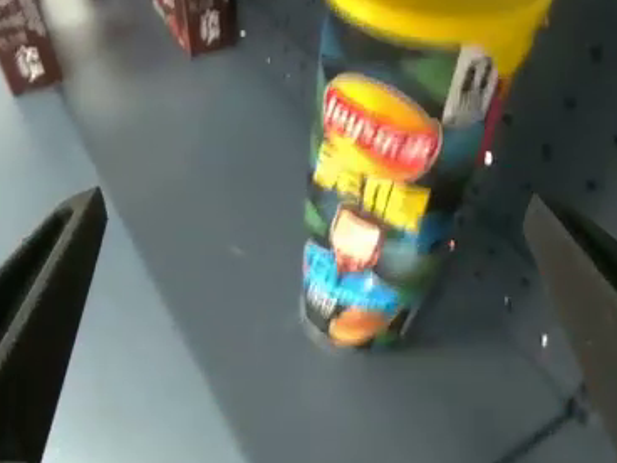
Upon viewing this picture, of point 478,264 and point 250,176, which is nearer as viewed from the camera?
point 478,264

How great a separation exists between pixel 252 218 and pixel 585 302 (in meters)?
0.311

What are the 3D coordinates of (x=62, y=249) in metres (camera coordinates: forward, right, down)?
(0.095, -0.044, 0.003)

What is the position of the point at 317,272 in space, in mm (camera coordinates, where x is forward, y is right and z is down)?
(285, 4, 21)

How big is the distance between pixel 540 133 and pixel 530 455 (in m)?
0.170

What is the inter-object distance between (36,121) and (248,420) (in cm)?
29.8

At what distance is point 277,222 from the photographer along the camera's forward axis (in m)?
0.396

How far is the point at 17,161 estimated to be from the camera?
1.331 feet

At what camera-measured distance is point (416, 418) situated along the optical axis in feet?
1.009

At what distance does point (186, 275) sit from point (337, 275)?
13.0 cm

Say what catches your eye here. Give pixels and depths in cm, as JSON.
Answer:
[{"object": "can", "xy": [419, 175], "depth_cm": 20.8}]

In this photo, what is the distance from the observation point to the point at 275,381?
31.7cm

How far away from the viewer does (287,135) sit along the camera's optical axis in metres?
0.451

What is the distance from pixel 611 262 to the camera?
0.100 m

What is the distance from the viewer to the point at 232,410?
0.305 metres

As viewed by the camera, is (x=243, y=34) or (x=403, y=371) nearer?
(x=403, y=371)

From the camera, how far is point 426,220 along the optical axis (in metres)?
0.230

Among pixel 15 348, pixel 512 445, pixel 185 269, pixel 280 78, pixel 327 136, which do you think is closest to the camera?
pixel 15 348
